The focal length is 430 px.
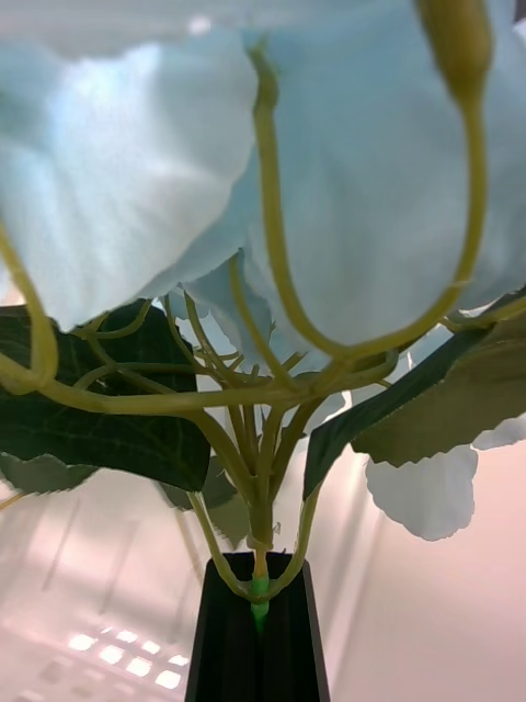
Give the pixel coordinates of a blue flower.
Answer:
(328, 166)

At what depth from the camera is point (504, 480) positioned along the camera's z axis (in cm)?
35.2

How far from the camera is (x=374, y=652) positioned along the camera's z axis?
0.33 m

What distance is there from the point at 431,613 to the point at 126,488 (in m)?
0.26

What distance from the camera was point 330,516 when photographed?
34.1 centimetres

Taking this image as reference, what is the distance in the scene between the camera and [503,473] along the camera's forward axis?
354 mm

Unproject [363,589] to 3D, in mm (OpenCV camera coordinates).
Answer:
(81, 189, 339)

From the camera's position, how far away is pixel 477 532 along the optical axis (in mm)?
345

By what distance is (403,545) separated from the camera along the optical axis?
1.130 ft

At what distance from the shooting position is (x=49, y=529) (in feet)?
1.14

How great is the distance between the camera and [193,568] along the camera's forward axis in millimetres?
337

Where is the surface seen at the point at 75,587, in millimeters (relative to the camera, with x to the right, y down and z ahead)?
(-147, 187, 337)

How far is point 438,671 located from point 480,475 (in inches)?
5.97

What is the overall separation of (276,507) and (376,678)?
0.15 m

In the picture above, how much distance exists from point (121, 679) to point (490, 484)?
12.70 inches
